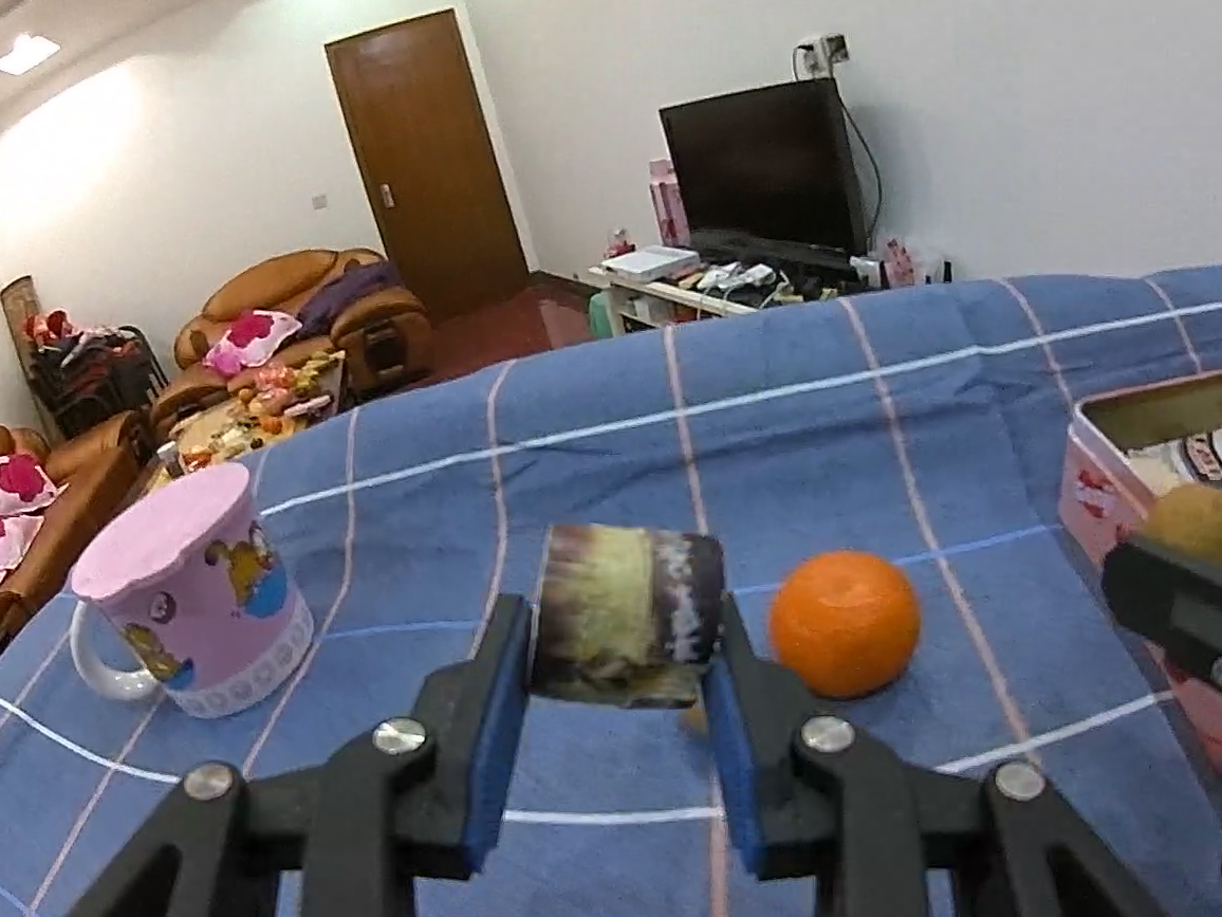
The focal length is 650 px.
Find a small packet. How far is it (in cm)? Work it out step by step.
Location: (629, 604)
Opposite edges: (538, 607), (719, 626)
Apparent size = √((719 - 538)² + (626 - 607)²) = 182 px
Physical size ≈ 2.9 cm
Depth = focal length × physical size / apparent size = 650 × 2.9 / 182 = 10.4 cm
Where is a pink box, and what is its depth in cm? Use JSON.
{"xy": [1105, 498], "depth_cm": 18.0}
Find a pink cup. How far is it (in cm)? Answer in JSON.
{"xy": [188, 580], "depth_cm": 21.0}
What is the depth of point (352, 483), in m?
0.330
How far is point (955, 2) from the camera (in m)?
0.971
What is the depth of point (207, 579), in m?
0.217
